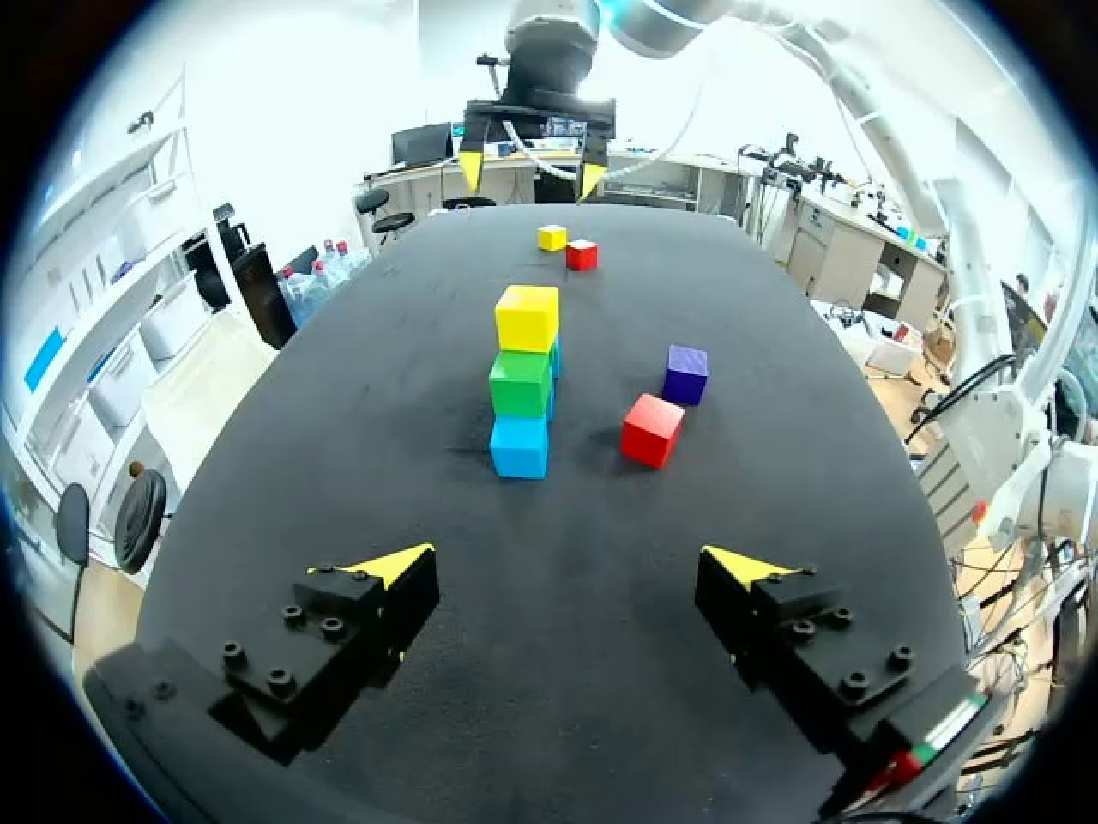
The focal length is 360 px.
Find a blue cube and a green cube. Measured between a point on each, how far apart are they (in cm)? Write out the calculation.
Blue cube: pixel (520, 438), depth ≈ 20.5 cm
Green cube: pixel (520, 381), depth ≈ 19.7 cm
Gap across the image ≈ 3.2 cm
Depth gap = 20.5 - 19.7 = 0.8 cm
Straight-line distance = sqrt(gap across the image^2 + depth gap^2) = sqrt(3.2^2 + 0.8^2) = 3.3 cm
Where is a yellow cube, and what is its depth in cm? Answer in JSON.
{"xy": [527, 309], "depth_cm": 19.0}
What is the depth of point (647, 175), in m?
2.346
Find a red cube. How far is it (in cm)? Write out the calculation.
Pixel: (654, 421)
Opposite edges: (638, 459), (663, 401)
Size in the image = sqrt((663 - 638)^2 + (459 - 401)^2) = 63 px
Actual size ≈ 4.0 cm
Depth = focal length * actual size / size in the image = 360 * 4.0 / 63 = 22.9 cm
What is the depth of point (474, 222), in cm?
61.8
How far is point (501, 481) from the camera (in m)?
0.221
